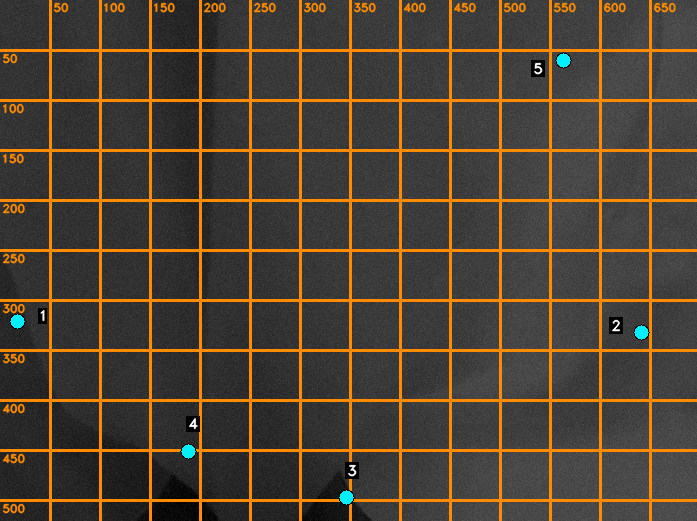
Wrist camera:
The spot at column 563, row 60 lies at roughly 6.9 in from the camera.
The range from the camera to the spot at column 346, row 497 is 4.4 in.
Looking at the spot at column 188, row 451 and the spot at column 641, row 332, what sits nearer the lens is the spot at column 188, row 451.
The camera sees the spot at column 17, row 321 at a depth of 8.8 in.
